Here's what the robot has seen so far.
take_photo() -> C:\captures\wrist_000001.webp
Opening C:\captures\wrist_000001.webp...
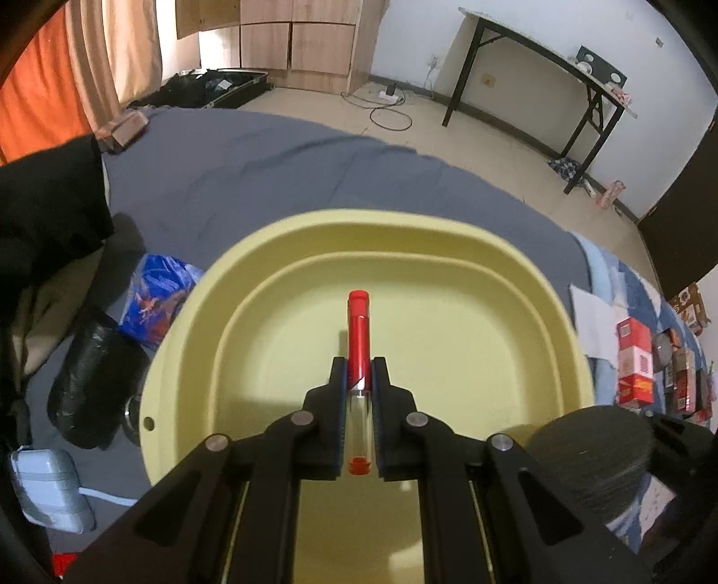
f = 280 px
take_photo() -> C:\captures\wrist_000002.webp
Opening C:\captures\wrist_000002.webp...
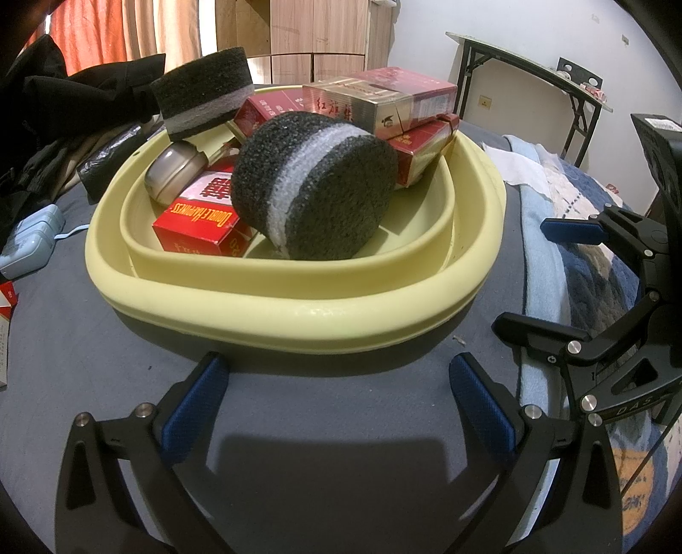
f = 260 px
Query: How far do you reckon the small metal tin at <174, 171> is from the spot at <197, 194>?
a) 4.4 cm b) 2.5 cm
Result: b) 2.5 cm
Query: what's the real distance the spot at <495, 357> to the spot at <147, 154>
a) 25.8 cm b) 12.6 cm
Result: a) 25.8 cm
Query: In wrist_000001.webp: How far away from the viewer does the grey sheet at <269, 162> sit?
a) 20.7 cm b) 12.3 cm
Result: a) 20.7 cm
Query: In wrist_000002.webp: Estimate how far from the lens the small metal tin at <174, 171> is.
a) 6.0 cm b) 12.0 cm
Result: b) 12.0 cm
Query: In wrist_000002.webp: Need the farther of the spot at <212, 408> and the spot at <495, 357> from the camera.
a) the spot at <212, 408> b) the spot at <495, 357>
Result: b) the spot at <495, 357>
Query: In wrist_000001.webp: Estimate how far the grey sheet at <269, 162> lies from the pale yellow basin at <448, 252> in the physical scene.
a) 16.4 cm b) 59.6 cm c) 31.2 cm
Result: a) 16.4 cm
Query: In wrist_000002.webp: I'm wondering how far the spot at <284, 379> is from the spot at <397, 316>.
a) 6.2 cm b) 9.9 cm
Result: a) 6.2 cm
